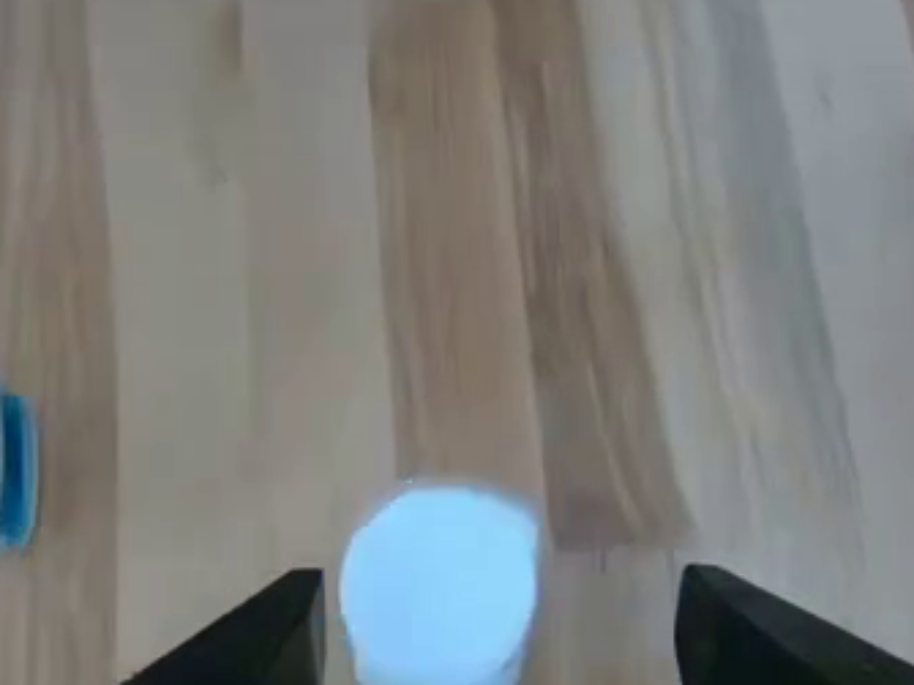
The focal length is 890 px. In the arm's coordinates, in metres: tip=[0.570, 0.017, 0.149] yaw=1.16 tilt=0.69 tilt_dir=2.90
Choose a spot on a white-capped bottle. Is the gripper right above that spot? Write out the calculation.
White-capped bottle: at (440, 596)
Spot straight below the gripper: (520, 655)
Offset right in the picture ≈ -0.015 m
Offset up in the picture ≈ 0.011 m
Picture right, in the arm's axes = (cos(yaw), sin(yaw)) = (cos(1.16), sin(1.16)) = (0.399, 0.917)
Picture up, in the arm's axes = (-sin(yaw), cos(yaw)) = (-0.917, 0.399)
Move = offset right · picture right + offset up · picture up = -0.015 · (0.399, 0.917) + 0.011 · (-0.917, 0.399) = (-0.016, -0.009) m
Target = tip + move = (0.570, 0.017) + (-0.016, -0.009) = (0.554, 0.008) m
Distance to move = √((-0.016)² + (-0.009)²) = 0.018 m
Lined up (within 0.02 m)? 0.018 < 0.02, so yes
